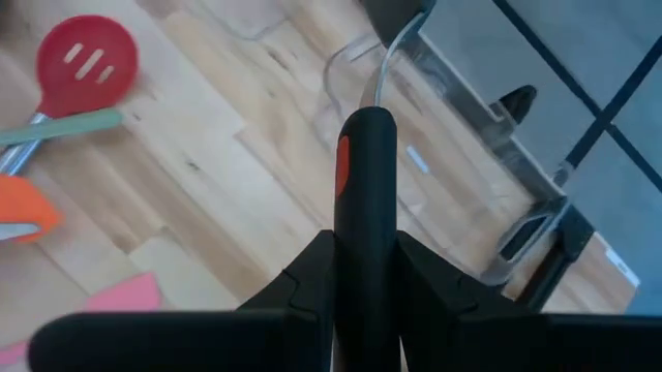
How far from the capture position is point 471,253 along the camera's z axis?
1.373 feet

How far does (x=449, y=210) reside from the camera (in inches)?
16.65

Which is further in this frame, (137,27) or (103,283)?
(137,27)

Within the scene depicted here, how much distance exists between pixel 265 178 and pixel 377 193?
11.42 inches

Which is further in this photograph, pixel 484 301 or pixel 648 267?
pixel 648 267

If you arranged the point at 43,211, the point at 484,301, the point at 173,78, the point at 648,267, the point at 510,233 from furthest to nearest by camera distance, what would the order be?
1. the point at 648,267
2. the point at 510,233
3. the point at 173,78
4. the point at 43,211
5. the point at 484,301

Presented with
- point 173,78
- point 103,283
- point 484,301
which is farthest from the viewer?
point 173,78

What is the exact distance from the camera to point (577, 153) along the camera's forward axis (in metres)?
0.544

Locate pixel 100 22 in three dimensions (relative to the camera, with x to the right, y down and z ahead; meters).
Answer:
(-0.212, -0.151, 0.305)

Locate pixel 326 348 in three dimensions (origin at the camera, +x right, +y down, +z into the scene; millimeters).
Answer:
(-1, 35, 72)

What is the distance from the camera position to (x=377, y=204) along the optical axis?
94 millimetres

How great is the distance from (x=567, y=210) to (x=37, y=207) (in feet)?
1.939

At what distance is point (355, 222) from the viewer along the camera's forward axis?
3.66 inches

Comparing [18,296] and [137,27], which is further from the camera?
[137,27]

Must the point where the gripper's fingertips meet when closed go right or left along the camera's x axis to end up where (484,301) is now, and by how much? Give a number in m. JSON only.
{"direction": "right", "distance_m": 0.017}

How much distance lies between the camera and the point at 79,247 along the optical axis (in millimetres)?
312

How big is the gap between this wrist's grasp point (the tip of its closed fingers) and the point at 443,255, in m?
0.331

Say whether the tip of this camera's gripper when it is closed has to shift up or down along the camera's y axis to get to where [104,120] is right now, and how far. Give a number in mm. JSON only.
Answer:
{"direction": "up", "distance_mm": 82}

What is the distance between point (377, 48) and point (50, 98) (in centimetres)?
36.4

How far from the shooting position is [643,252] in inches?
20.91

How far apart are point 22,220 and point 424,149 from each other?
1.354ft

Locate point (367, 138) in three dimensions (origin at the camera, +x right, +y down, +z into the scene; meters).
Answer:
(0.010, -0.014, 0.098)

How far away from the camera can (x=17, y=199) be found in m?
0.281

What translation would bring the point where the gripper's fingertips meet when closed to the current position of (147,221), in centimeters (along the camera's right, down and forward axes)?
(-19.4, 1.6, 22.3)

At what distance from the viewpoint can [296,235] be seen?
0.368m

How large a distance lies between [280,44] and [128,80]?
172 millimetres

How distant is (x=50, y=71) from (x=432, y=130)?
41.5 cm
